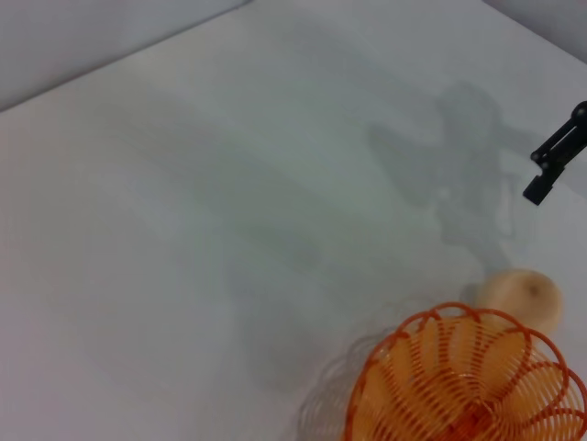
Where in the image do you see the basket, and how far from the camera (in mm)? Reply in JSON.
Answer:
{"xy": [468, 386], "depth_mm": 365}

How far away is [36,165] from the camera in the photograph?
398mm

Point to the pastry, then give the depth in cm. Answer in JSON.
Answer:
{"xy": [522, 297], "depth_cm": 42.0}

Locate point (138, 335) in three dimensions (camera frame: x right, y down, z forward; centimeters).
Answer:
(-9.0, 6.8, 33.9)

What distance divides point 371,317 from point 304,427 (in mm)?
99

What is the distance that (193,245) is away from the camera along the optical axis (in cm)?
39.3

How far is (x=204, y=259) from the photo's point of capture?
389 millimetres

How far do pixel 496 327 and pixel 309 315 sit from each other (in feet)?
0.402

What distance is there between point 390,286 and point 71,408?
0.234m

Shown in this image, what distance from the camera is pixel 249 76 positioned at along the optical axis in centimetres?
54.0

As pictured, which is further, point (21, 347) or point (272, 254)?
point (272, 254)

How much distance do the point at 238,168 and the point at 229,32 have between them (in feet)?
0.643

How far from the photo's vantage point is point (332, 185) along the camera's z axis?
47.6 cm

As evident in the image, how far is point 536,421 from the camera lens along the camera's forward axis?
349 millimetres

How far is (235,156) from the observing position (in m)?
0.463

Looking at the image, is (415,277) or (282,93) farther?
(282,93)

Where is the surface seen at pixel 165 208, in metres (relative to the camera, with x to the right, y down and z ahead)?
(-0.089, -0.011, 0.408)

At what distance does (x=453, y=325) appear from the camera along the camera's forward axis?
36.5 centimetres
